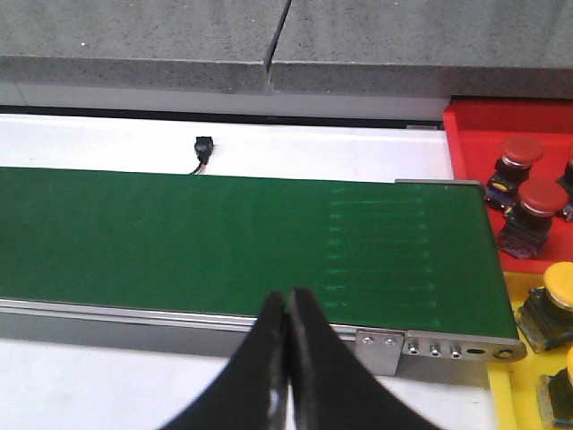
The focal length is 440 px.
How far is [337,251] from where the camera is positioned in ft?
1.170

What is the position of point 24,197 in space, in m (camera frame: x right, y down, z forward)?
(-0.252, -0.008, 0.420)

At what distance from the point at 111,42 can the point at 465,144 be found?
1.525 ft

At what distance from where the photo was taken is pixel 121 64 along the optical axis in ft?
1.796

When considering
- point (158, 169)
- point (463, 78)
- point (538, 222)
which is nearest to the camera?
point (538, 222)

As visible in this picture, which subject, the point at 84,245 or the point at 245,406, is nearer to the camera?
the point at 245,406

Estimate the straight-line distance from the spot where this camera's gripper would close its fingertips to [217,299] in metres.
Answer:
0.227

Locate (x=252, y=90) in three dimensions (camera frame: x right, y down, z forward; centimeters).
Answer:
(-4.7, -14.4, 54.6)

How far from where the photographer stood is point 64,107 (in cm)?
62.9

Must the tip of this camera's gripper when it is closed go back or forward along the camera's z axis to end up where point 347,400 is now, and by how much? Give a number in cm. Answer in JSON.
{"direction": "back", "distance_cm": 5.0}

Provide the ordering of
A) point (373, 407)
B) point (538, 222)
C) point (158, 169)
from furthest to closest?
point (158, 169) > point (538, 222) > point (373, 407)

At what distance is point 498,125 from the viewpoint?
540 mm

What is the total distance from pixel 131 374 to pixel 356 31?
0.456 m

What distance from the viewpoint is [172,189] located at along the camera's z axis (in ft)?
1.367

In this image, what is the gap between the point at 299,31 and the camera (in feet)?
1.836

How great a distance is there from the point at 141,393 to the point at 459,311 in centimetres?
25.8

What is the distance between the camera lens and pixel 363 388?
70mm

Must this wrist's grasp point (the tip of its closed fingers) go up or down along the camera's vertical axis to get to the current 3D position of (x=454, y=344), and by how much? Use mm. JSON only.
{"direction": "down", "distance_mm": 63}

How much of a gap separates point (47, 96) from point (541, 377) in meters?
0.661

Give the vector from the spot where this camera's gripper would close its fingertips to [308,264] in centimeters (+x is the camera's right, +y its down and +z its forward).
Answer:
(1.4, 1.6, 23.3)

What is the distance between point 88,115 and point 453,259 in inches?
20.98

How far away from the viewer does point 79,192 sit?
42.1cm

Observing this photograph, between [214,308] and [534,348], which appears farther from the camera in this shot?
[534,348]

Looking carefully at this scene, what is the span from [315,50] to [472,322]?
1.175 ft

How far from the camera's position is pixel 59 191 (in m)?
0.424

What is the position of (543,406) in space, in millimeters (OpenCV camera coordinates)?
(181, 143, 315)

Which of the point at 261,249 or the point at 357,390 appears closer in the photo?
the point at 357,390
